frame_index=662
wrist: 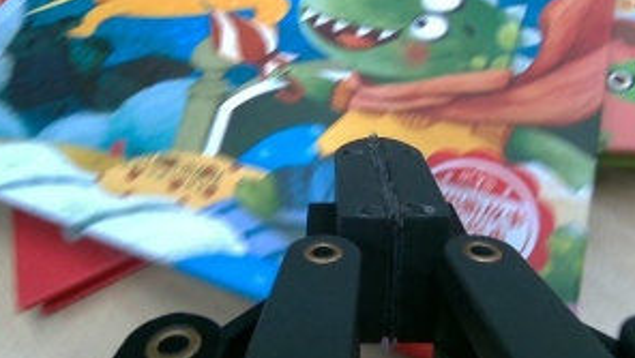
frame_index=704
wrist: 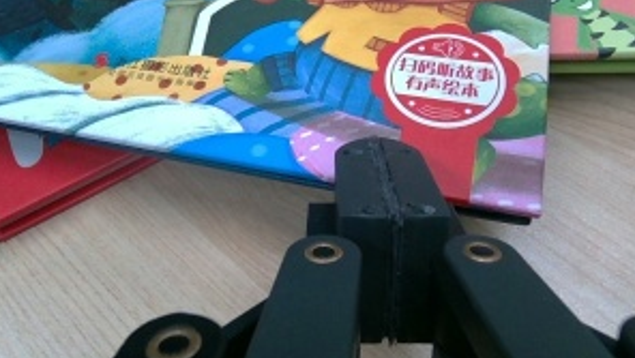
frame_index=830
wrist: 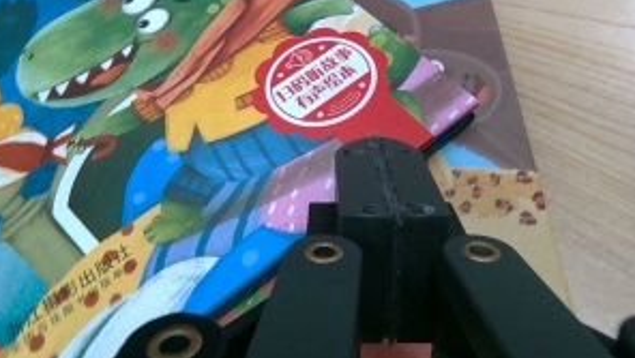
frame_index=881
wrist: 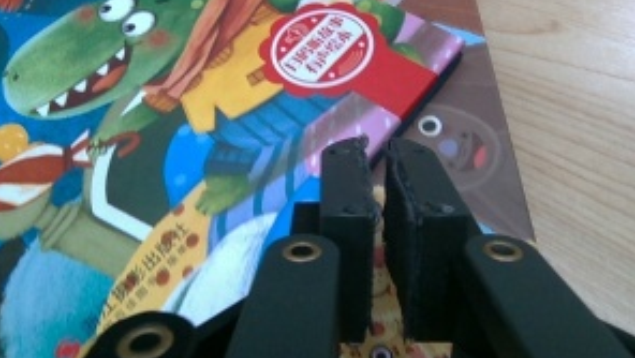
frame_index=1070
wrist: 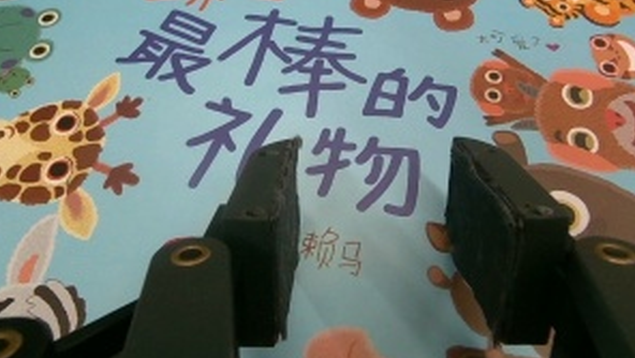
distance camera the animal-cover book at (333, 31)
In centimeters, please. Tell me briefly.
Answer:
Somewhere near 14.1 cm.
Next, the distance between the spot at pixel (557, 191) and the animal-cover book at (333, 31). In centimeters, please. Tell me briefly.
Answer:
Approximately 7.8 cm.
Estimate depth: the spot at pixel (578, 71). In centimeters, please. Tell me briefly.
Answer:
12.9 cm from the camera.
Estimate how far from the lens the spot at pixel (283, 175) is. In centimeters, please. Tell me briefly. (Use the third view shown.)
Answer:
10.2 cm, roughly.
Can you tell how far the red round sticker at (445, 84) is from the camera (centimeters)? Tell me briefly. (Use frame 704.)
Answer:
Looks like 10.4 cm.
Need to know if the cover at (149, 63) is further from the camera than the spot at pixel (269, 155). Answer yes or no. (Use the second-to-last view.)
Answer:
Yes
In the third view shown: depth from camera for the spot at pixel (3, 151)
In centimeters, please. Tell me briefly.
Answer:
It's 13.2 cm away.
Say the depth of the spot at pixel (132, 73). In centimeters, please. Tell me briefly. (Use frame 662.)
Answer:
I'd say 15.2 cm.
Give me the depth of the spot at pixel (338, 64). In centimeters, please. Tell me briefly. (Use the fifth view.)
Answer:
Close to 13.5 cm.
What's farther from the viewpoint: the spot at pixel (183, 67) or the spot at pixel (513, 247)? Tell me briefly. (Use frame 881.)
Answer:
The spot at pixel (183, 67), I'd say.
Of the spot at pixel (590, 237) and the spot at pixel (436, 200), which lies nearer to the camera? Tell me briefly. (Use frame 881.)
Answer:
Should be the spot at pixel (436, 200).
